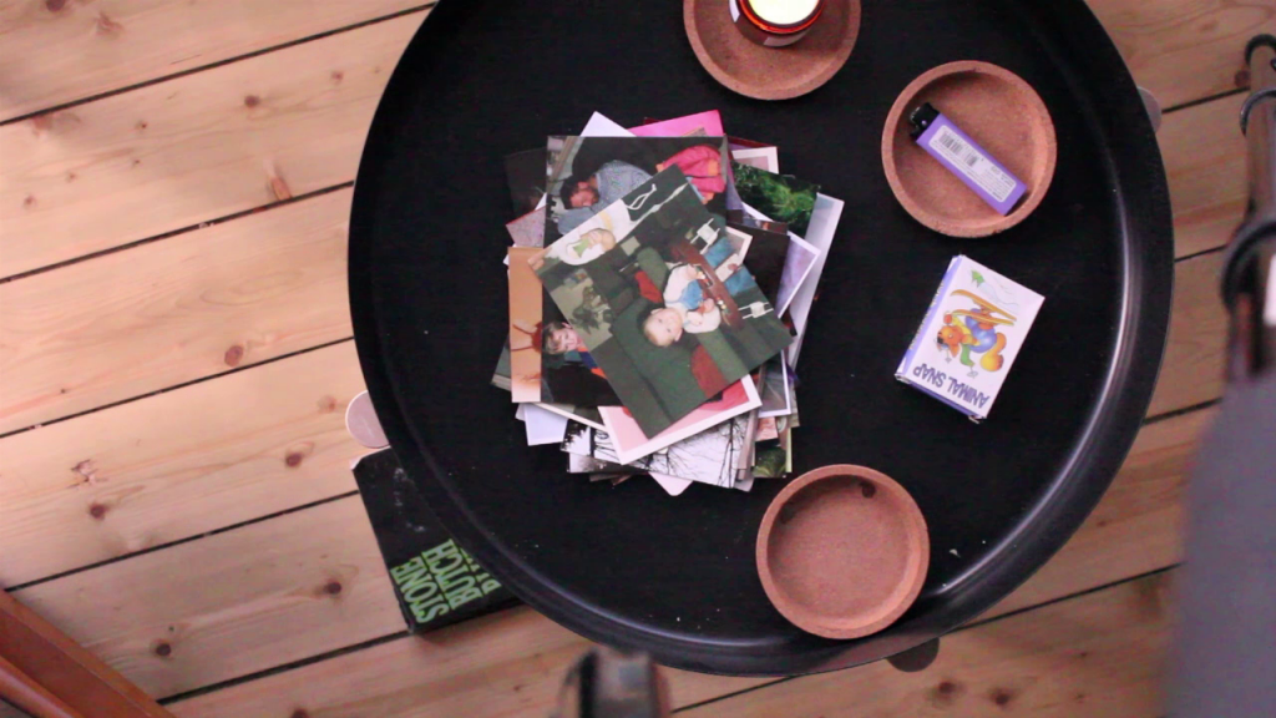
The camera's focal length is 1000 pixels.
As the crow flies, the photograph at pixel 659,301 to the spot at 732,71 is 15.0 cm.
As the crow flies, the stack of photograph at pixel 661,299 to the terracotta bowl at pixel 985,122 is 22.6 cm.
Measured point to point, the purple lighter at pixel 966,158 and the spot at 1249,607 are 39.5 cm apart.
